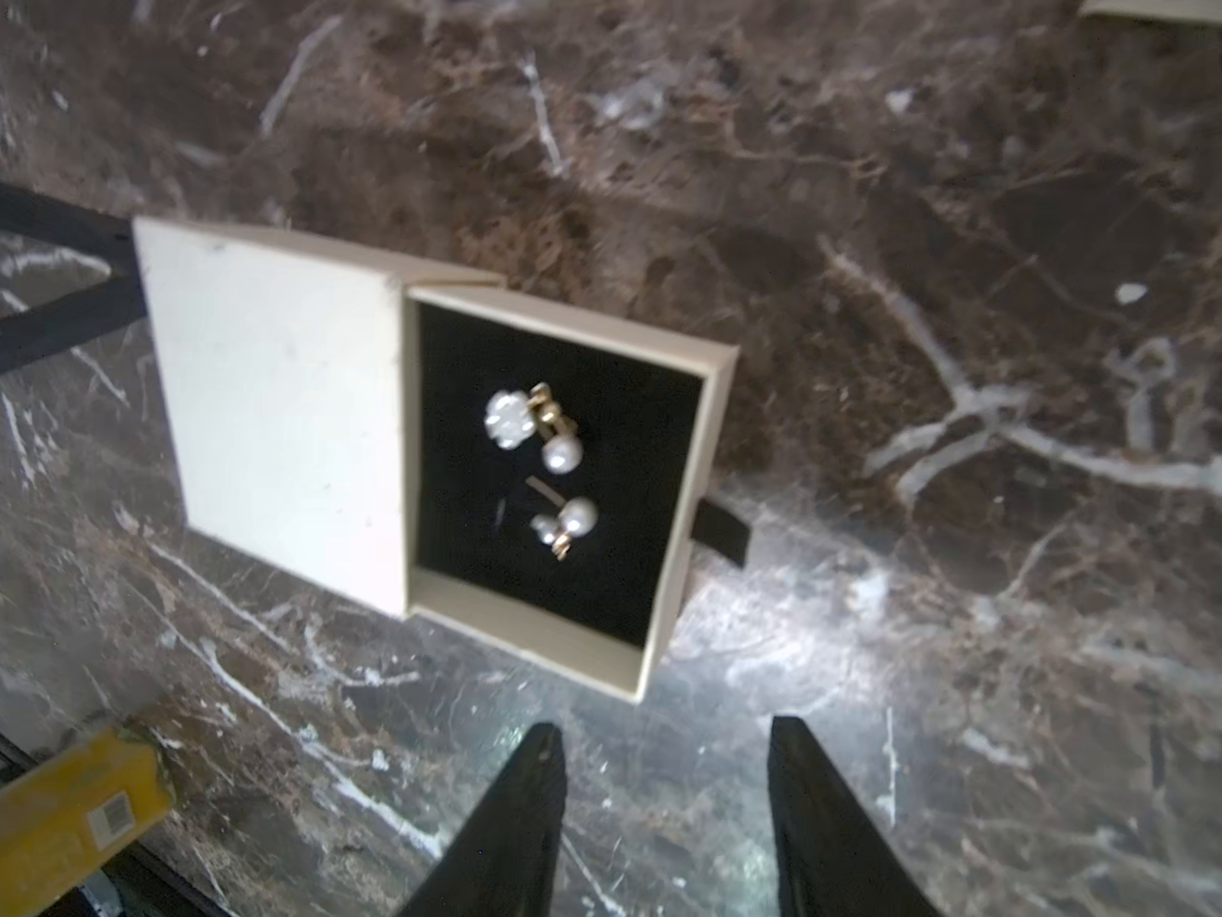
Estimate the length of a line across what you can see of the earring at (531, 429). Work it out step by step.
Physical span ≈ 2.2 cm
Edges: (504, 391), (563, 473)
Span in pixels = √((563 - 504)² + (473 - 391)²) = 101 px
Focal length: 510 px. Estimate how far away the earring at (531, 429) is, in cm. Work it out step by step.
Depth = focal length × physical span / span in pixels = 510 × 2.2 / 101 = 11.1 cm
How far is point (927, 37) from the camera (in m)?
0.096
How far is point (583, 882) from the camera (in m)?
0.190
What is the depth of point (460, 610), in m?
0.131
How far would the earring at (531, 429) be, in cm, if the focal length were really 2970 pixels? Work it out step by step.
Depth = focal length × physical span / span in pixels = 2970 × 2.2 / 101 = 64.7 cm
